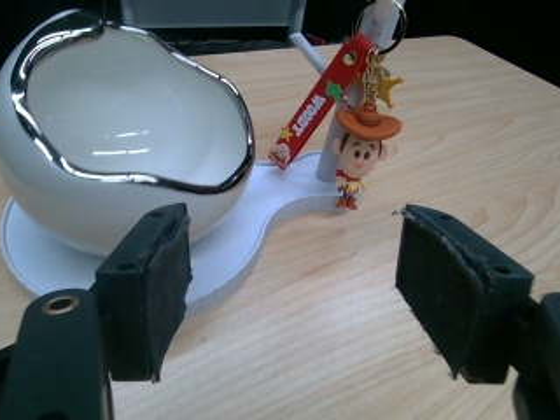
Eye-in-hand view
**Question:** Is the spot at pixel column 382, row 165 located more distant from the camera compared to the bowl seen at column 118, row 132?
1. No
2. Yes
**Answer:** 2

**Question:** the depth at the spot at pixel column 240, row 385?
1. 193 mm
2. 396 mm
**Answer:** 1

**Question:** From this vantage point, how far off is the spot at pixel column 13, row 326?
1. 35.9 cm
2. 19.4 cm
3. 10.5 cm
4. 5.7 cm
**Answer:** 2

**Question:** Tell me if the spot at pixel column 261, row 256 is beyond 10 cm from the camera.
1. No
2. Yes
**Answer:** 2

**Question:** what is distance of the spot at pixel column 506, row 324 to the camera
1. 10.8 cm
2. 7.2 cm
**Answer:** 2

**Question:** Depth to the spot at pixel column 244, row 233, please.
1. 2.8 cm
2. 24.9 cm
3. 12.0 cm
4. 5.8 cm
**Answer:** 2

